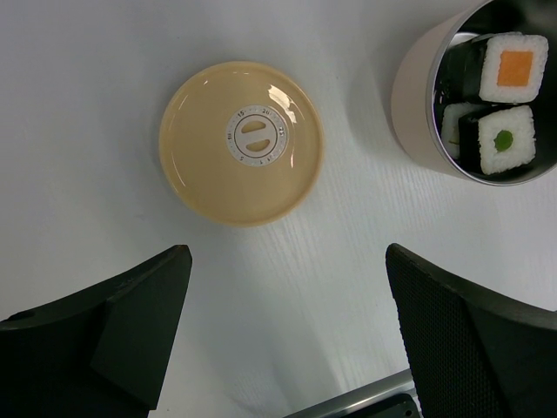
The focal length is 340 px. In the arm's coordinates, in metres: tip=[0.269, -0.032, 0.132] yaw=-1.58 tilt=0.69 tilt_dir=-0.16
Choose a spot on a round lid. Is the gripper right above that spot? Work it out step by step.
Round lid: pixel (240, 143)
Going straight down, the gripper lands at: (268, 207)
Gap right in the image ~ -0.019 m
Gap up in the image ~ 0.048 m
Image right, in the arm's axes = (cos(yaw), sin(yaw)) = (cos(-1.58), sin(-1.58)) = (-0.009, -1.000)
Image up, in the arm's axes = (-sin(yaw), cos(yaw)) = (1.000, -0.009)
Move = gap right * image right + gap up * image up = -0.019 * (-0.009, -1.000) + 0.048 * (1.000, -0.009) = (0.048, 0.019) m
Target = tip + move = (0.269, -0.032) + (0.048, 0.019) = (0.317, -0.013) m
Length of the move = sqrt(0.048**2 + 0.019**2) = 0.052 m
Lined up (within 0.02 m)? 0.052 >= 0.02, so no
